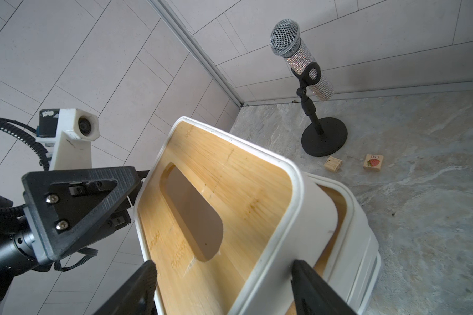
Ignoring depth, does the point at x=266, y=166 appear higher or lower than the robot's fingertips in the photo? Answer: In the photo, the point at x=266, y=166 appears higher than the robot's fingertips.
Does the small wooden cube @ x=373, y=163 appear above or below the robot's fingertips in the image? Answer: In the image, the small wooden cube @ x=373, y=163 is above the robot's fingertips.
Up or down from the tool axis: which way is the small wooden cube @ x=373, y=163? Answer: Move down.
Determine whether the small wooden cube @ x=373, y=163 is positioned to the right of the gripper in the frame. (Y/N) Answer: Y
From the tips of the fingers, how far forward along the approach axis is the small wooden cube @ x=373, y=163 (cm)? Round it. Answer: Around 30 cm to go.
